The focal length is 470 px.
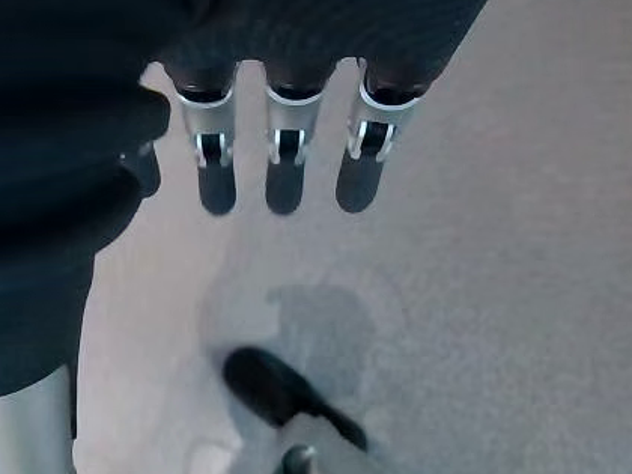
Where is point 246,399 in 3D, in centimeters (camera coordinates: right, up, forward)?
(-8.4, -19.8, 55.8)

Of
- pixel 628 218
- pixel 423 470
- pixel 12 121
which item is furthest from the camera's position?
pixel 628 218

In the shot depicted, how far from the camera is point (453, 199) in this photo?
0.642m

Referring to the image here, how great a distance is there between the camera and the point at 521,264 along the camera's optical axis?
62.3 cm

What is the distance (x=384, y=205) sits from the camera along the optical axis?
642 millimetres

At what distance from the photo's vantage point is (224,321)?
0.603 m

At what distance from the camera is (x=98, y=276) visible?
61.9 centimetres

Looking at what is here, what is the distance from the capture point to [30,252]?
6.0 centimetres

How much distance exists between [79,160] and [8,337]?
3.0cm

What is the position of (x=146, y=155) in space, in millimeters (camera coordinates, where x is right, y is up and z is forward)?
(-50, 24, 141)

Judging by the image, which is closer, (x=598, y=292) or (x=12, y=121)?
(x=12, y=121)

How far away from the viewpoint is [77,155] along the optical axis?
6.1cm

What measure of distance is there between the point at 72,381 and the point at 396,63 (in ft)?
0.305

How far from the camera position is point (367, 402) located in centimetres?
58.0

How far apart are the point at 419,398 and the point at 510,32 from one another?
47.1cm

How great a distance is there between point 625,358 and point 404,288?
25.1cm

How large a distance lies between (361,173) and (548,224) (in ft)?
1.702

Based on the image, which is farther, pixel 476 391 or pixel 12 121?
pixel 476 391

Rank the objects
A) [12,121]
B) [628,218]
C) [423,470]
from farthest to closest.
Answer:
[628,218] → [423,470] → [12,121]

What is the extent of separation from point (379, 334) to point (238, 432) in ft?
0.706

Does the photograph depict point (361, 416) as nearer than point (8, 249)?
No

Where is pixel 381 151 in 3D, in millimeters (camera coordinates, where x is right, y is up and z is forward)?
(21, 28, 175)

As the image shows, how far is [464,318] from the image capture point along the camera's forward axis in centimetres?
60.6
